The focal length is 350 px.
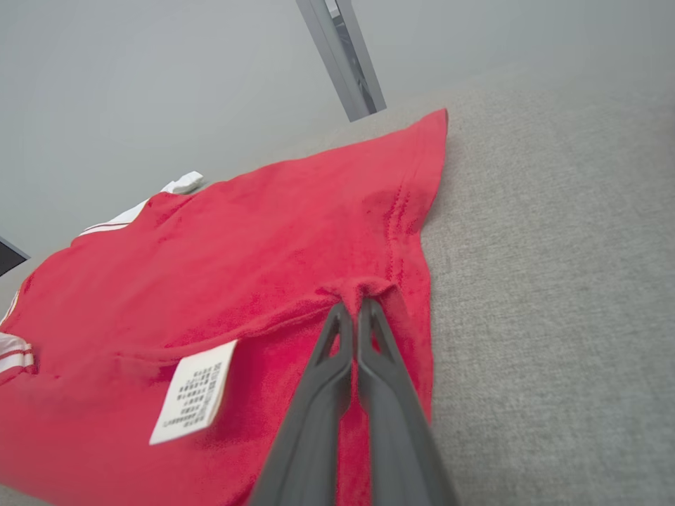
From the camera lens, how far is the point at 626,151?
15.3 cm

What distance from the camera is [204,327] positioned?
0.17 meters

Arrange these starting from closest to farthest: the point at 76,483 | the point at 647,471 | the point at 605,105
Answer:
the point at 647,471 < the point at 76,483 < the point at 605,105

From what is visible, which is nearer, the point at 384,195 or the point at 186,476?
the point at 186,476

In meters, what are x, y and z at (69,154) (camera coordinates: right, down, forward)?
(-0.566, -0.207, 0.755)

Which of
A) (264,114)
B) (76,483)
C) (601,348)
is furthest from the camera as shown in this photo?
(264,114)

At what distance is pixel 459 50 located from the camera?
1.754 feet

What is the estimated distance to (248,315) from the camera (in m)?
0.16

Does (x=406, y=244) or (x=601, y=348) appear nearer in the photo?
(x=601, y=348)

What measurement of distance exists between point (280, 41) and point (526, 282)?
1.878 ft

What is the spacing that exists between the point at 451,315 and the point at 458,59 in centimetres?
54.1

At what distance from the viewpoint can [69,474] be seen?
0.14 meters

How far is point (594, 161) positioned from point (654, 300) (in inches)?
3.15

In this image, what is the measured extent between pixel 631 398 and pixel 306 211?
0.552 feet

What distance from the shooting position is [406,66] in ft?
1.84

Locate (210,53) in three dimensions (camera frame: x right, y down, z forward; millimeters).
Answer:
(-206, -324, 589)

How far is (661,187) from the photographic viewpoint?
131 millimetres

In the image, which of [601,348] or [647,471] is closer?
[647,471]

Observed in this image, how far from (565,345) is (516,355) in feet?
0.05

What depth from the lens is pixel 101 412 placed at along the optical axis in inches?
6.21

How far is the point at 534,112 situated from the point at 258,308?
19.4 centimetres

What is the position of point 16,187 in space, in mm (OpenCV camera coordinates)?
(-763, -155, 837)

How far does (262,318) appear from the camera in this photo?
152 millimetres
